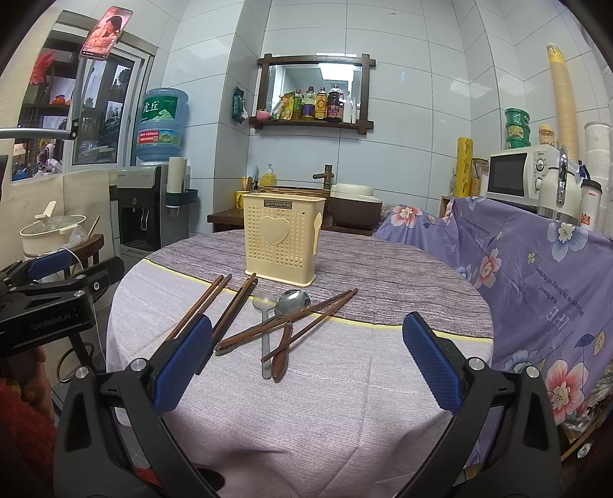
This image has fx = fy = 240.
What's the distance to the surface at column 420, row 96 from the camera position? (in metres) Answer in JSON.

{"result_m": 1.16}

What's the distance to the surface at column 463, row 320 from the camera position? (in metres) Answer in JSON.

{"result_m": 0.31}

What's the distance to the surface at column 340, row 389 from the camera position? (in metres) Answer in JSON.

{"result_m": 0.19}

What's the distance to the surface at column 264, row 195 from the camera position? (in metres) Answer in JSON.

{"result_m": 0.40}

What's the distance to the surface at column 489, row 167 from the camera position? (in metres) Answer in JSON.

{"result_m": 0.88}

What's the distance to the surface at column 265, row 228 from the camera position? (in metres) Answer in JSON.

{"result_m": 0.41}

